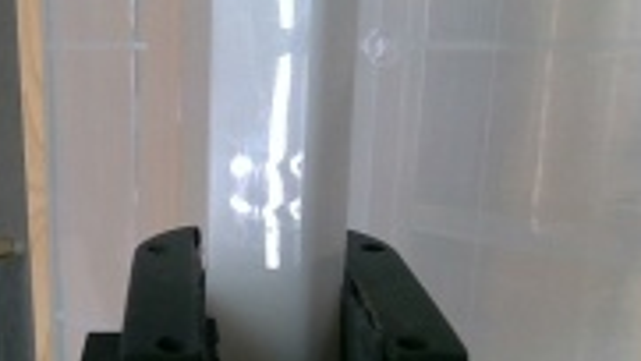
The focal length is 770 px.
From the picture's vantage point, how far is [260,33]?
0.293 ft

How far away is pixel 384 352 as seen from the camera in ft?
0.268

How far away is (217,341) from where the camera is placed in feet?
0.309

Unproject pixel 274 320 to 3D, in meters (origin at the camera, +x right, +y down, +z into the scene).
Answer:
(-0.006, 0.017, 0.092)

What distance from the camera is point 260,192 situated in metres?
0.091

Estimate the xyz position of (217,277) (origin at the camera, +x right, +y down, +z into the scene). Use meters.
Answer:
(-0.013, 0.012, 0.094)

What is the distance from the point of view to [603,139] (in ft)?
0.860

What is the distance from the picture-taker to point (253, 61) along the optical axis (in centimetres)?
9.0

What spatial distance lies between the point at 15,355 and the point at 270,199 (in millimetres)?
1547

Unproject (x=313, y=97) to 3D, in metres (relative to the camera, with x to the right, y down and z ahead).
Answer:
(-0.001, -0.009, 0.089)

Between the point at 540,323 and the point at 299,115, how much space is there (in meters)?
0.212

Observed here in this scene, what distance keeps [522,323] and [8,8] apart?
134.8 cm

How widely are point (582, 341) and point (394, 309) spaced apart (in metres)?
0.202

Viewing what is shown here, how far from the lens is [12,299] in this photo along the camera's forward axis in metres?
1.455

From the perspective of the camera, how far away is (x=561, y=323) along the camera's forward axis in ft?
0.901

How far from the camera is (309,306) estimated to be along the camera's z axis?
92 mm
